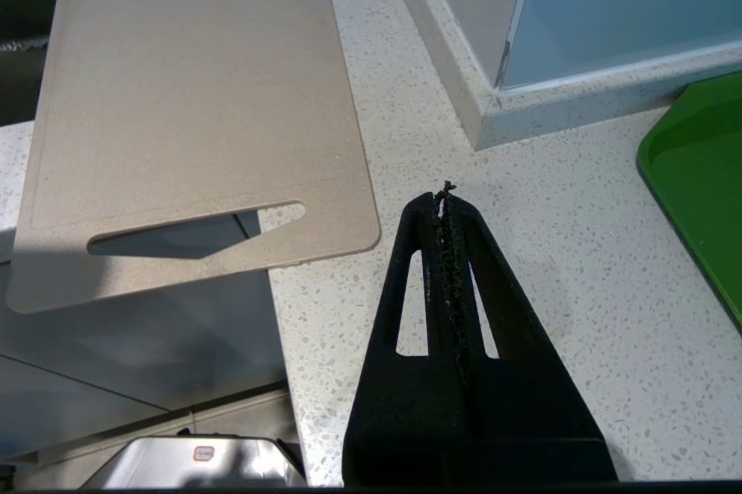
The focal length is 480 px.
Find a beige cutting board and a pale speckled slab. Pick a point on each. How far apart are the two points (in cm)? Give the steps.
Beige cutting board: at (194, 127), depth ≈ 37.4 cm
Pale speckled slab: at (693, 416), depth ≈ 27.5 cm
Difference across the image ≈ 37.8 cm
Depth difference = 37.4 - 27.5 = 9.9 cm
Distance = sqrt(difference across the image^2 + depth difference^2) = sqrt(37.8^2 + 9.9^2) = 39.1 cm
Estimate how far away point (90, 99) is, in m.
0.387
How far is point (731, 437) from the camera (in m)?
0.270
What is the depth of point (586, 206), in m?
0.344
